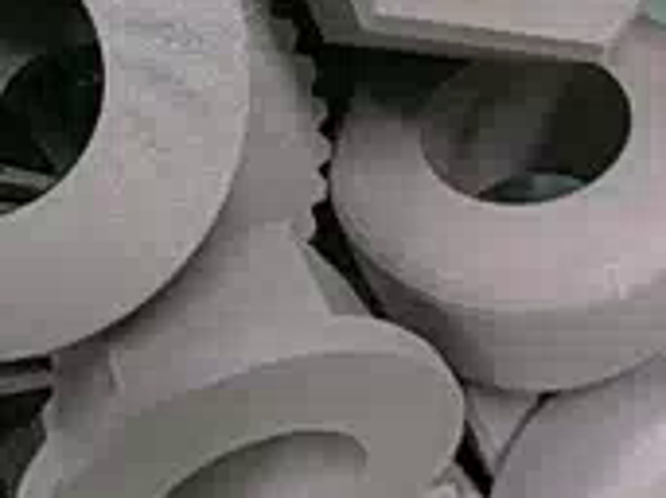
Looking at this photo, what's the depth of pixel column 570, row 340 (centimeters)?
18.4 centimetres
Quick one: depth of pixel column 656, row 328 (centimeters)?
18.9 centimetres
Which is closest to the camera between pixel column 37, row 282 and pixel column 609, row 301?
Pixel column 37, row 282
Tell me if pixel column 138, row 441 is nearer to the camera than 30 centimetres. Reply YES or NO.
YES
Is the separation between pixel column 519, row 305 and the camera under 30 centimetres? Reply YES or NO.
YES
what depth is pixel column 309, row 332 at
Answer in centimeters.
15.9 centimetres
